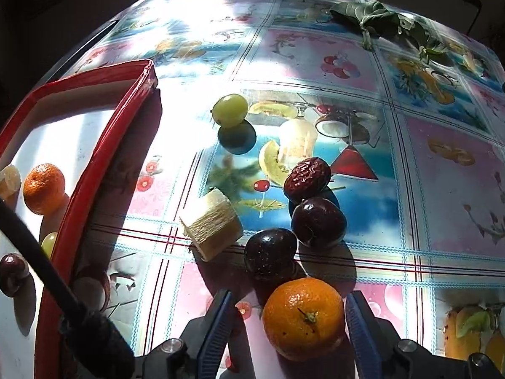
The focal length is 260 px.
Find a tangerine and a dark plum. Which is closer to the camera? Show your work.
Tangerine: at (303, 313), depth ≈ 9.4 cm
Dark plum: at (317, 221), depth ≈ 12.4 cm
Comparison: 9.4 < 12.4
Closer to the camera: tangerine
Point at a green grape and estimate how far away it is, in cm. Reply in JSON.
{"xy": [231, 109], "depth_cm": 15.9}
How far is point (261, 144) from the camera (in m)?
0.168
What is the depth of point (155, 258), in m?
0.129
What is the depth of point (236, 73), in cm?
20.4
